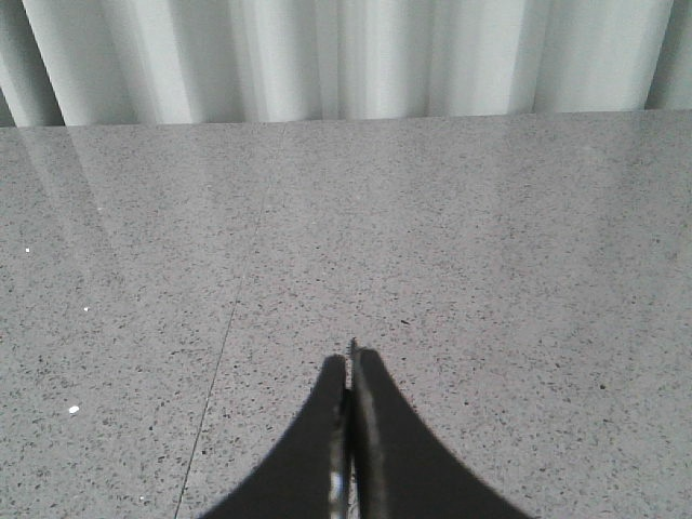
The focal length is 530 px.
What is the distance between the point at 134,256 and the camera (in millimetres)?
442

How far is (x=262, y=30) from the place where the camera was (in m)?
0.604

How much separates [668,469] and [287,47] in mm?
531

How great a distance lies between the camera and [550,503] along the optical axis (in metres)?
0.266

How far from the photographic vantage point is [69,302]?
399 mm

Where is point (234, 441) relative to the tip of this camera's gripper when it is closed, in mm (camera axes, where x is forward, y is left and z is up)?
(183, 64, -77)

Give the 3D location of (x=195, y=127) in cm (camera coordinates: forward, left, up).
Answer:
(65.2, 18.0, 14.6)

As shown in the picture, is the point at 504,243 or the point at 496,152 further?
the point at 496,152

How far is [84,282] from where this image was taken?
41.7cm

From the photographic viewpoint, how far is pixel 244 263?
429mm

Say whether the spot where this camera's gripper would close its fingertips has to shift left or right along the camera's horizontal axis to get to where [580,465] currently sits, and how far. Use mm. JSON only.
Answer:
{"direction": "right", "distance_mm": 121}

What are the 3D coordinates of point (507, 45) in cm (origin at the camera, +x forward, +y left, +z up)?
(60.9, -18.7, 22.8)

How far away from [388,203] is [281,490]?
0.435 meters

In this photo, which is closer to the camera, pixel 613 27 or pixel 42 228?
pixel 42 228

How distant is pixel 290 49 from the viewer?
0.611m

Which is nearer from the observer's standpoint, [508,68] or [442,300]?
[442,300]

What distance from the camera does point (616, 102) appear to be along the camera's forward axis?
0.653 metres

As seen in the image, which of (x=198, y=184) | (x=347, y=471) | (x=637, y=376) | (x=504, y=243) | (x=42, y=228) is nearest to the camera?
(x=347, y=471)

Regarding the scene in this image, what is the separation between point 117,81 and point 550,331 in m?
0.583

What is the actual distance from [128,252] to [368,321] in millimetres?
216

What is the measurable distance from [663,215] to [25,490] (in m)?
0.505

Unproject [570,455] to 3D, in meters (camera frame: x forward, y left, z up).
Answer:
(0.286, -0.121, -0.111)

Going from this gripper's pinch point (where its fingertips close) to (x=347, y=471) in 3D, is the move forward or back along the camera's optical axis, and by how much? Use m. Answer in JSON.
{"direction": "back", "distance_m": 0.036}

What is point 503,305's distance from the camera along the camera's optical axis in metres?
0.380

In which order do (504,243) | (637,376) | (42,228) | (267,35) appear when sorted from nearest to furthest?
(637,376), (504,243), (42,228), (267,35)

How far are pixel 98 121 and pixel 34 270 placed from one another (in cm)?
31.3

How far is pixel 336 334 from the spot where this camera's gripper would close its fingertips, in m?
0.247
